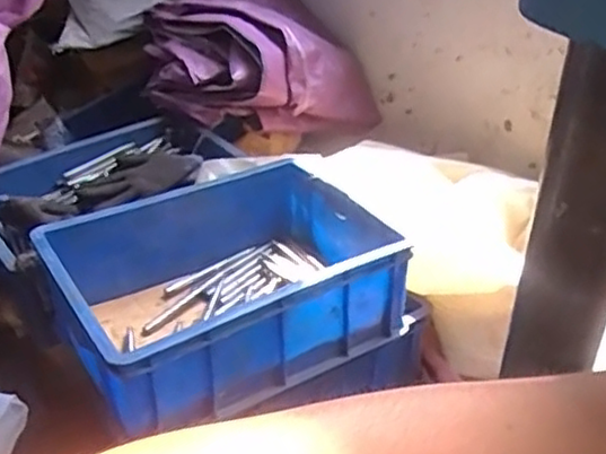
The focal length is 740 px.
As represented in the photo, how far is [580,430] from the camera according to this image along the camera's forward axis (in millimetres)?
291

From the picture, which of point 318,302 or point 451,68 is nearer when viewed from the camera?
point 318,302

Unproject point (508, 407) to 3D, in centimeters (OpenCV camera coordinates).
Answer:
(8.0, 7.0, 29.0)

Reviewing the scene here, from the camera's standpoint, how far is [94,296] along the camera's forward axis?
101.3cm

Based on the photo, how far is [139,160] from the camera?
1176mm

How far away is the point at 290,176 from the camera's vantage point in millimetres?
1056

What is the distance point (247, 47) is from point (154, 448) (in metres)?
1.009

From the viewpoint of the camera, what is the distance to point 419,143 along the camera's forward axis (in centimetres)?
137.4

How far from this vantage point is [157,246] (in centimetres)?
100.9

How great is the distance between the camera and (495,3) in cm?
117.4

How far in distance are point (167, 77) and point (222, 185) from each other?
32.7cm

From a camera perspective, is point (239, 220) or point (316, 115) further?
point (316, 115)

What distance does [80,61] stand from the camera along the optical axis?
4.862 ft

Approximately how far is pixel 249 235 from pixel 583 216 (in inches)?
25.50

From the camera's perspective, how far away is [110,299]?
3.361ft

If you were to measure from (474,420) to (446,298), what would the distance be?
752 mm

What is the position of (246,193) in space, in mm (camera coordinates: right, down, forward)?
(-80, -47, 1046)

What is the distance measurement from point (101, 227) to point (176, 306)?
0.146m

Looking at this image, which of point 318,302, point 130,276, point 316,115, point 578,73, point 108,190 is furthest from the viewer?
point 316,115

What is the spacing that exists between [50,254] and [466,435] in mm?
740

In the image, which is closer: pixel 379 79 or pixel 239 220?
pixel 239 220

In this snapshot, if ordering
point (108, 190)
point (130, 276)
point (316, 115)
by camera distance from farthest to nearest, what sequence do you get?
1. point (316, 115)
2. point (108, 190)
3. point (130, 276)

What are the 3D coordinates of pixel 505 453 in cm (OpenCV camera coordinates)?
(7.4, 8.2, 27.2)
